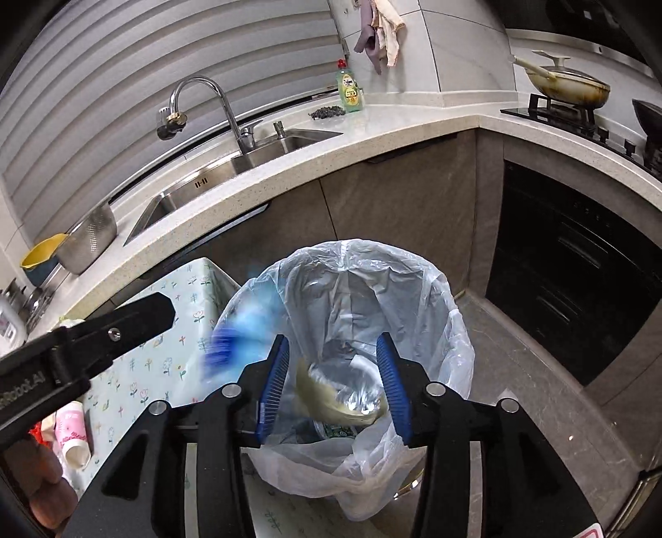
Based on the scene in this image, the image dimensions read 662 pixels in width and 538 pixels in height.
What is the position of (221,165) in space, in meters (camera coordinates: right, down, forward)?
(-0.385, -0.391, 0.774)

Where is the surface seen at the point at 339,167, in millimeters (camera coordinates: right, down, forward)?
(12, -211, 460)

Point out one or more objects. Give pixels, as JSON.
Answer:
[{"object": "dark oven", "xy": [579, 290]}, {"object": "clear plastic bag", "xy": [372, 253]}]

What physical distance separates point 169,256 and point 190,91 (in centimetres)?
73.4

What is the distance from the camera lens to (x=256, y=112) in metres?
0.821

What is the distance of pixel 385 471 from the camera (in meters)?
0.127

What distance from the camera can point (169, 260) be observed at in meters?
0.401

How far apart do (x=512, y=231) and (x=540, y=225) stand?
0.119 meters

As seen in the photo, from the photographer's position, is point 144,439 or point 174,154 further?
point 174,154

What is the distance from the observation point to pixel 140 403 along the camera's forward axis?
0.207m

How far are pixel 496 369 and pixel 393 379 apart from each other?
0.961 meters

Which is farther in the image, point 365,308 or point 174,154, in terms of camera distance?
point 174,154

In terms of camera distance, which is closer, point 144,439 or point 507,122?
point 144,439

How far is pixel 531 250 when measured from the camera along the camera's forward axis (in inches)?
24.04

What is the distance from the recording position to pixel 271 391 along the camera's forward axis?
0.273 ft

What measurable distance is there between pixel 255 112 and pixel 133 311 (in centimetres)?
101.2

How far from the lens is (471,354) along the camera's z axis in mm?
172

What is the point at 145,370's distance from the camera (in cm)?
24.2
